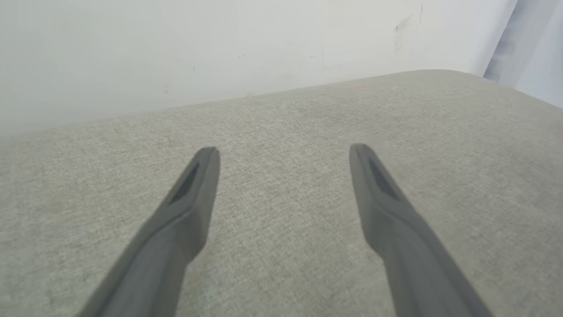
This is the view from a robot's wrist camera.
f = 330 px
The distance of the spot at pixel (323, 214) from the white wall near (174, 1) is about 34cm.
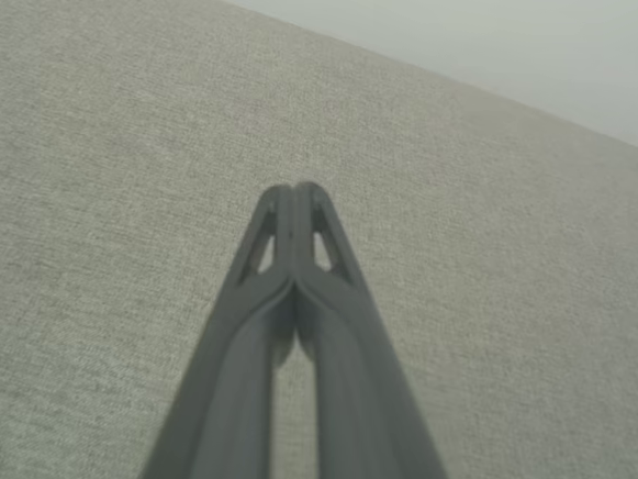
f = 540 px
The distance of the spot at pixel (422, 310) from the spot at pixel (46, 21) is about 28cm.
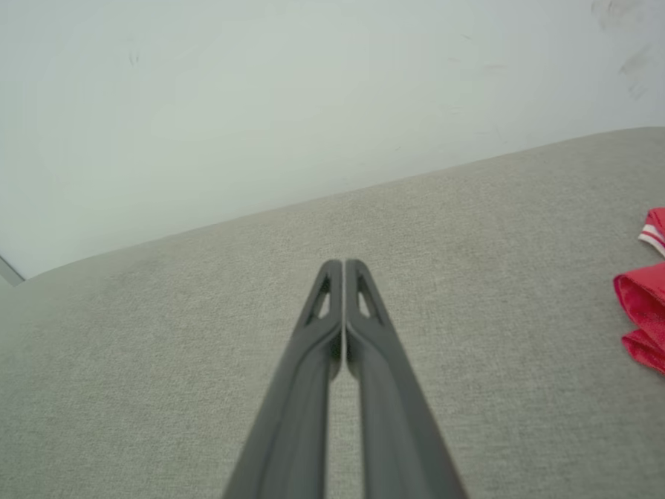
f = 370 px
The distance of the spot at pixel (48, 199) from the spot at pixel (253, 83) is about 56cm.
